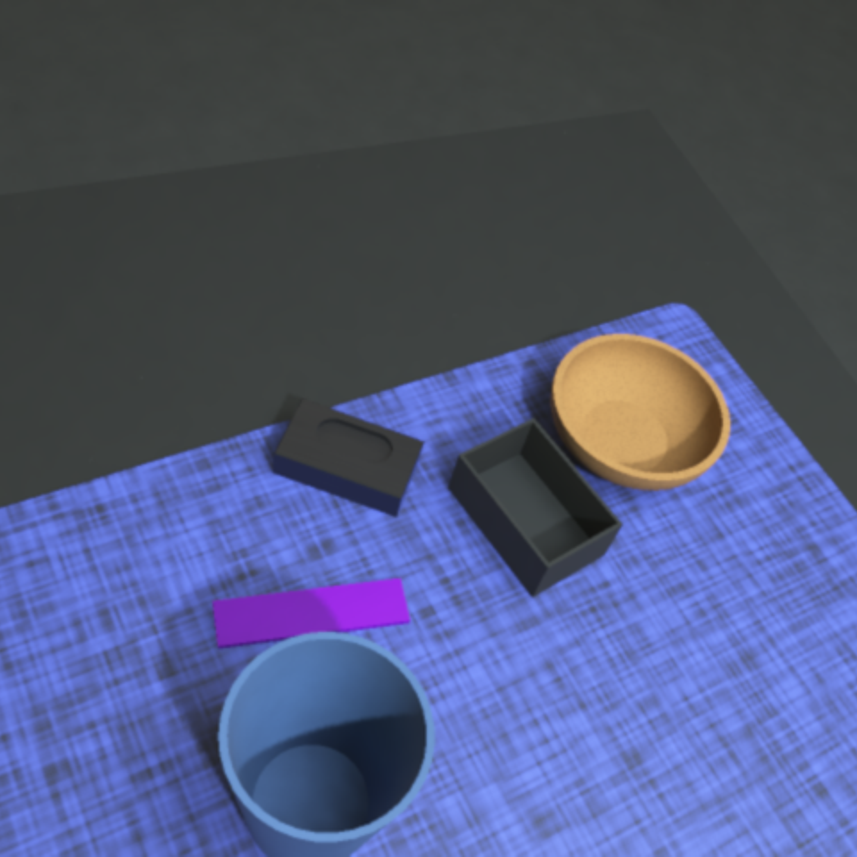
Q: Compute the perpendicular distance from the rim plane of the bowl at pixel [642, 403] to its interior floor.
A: 3 cm
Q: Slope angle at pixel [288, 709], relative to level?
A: 82 degrees
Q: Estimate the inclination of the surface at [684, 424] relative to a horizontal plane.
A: 38 degrees
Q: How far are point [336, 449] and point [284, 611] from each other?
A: 9 cm
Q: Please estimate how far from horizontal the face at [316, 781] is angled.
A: 0 degrees
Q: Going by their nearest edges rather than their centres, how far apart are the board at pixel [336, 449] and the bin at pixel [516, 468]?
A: 2 cm
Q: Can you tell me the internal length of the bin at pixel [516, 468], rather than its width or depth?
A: 7 cm
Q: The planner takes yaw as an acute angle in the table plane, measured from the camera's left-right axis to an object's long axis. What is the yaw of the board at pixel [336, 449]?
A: 17 degrees
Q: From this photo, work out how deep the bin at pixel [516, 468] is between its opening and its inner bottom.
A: 3 cm
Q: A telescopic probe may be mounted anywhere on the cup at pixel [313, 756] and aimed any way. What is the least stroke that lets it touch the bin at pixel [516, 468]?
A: 12 cm
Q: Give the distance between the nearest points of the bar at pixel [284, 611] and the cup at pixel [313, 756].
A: 5 cm
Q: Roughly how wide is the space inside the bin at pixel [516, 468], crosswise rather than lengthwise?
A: 5 cm
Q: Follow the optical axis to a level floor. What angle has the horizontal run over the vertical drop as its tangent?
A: 37 degrees
